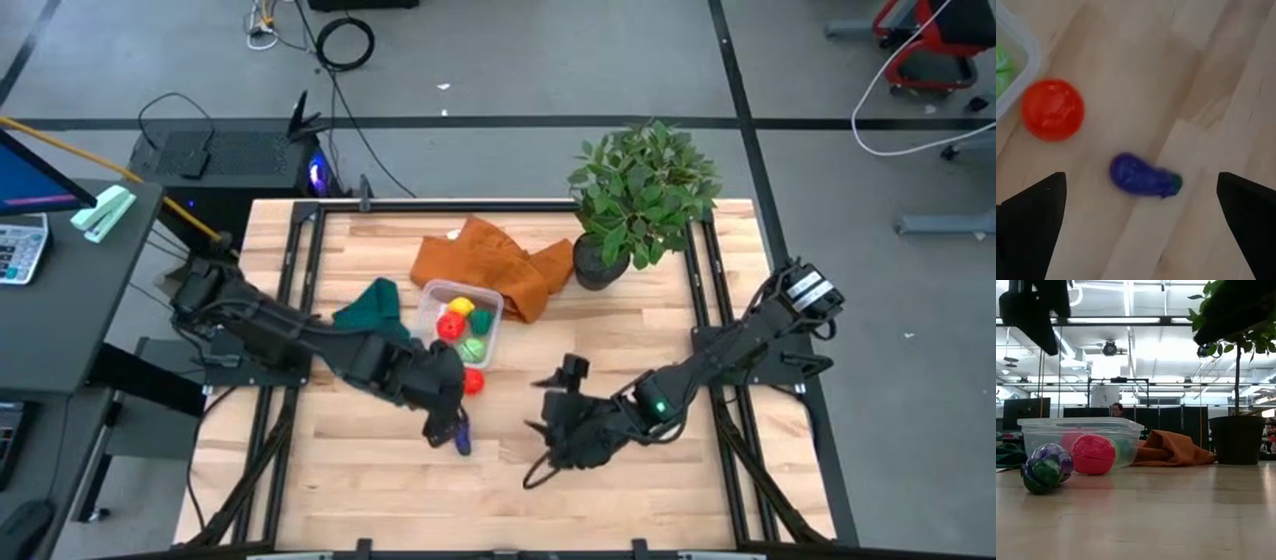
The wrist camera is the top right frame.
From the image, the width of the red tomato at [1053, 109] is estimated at 51mm.
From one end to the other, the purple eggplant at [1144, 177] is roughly 70mm.
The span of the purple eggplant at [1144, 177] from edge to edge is 30mm.
